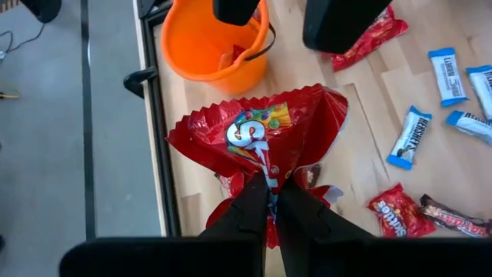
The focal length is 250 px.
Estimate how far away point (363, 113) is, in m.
0.405
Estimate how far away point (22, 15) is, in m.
2.236
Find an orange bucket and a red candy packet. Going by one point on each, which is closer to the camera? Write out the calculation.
Orange bucket: pixel (198, 38), depth: about 44.6 cm
Red candy packet: pixel (403, 222), depth: about 34.8 cm
Depths: 34.8 < 44.6
Closer to the camera: red candy packet
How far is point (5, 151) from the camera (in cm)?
189.6
